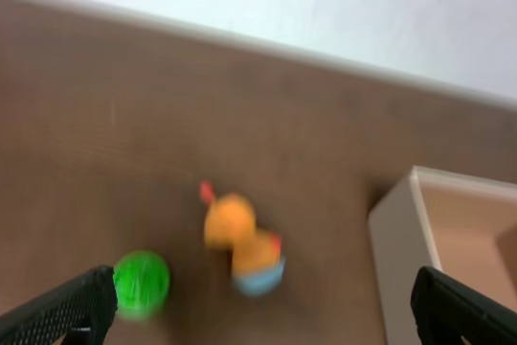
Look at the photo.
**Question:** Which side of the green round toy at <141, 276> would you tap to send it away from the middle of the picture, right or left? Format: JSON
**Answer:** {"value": "right"}

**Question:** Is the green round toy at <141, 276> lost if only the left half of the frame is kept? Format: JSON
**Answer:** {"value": "no"}

